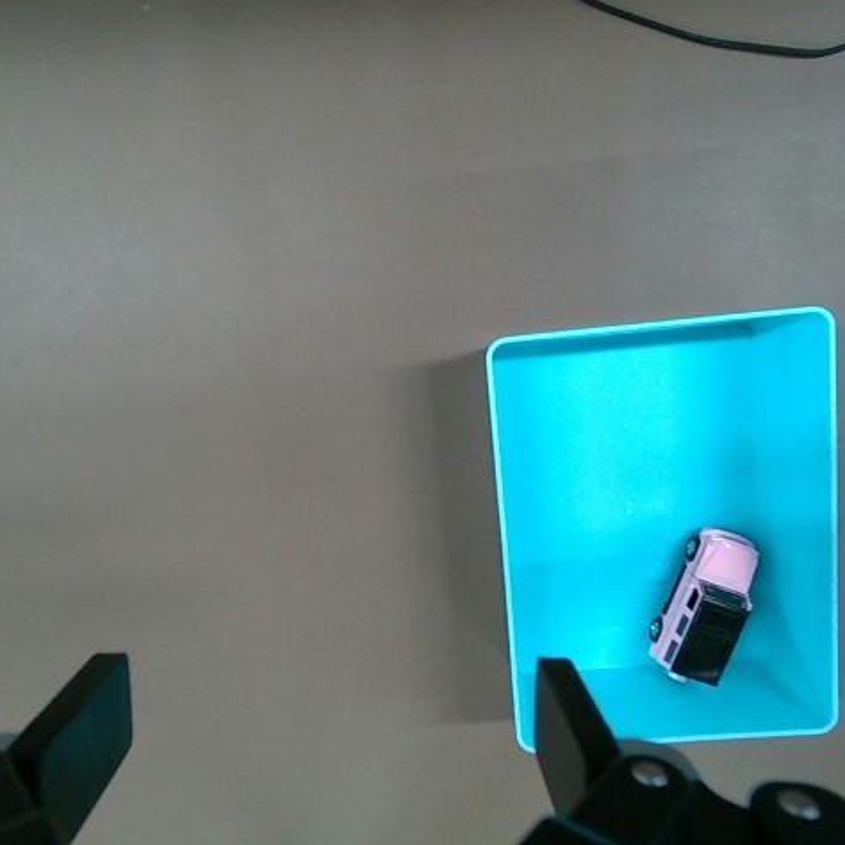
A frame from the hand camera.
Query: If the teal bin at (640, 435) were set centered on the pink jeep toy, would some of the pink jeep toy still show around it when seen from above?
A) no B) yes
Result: A)
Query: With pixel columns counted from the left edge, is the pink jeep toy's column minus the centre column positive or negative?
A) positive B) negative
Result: A)
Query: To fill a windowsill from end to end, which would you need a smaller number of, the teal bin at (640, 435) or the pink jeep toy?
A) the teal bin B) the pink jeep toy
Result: A)
